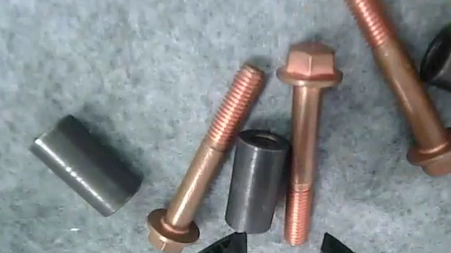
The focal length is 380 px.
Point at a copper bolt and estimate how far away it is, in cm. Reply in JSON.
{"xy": [174, 229], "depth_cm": 14.0}
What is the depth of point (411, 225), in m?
0.154
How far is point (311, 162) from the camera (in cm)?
13.1
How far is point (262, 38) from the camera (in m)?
0.123
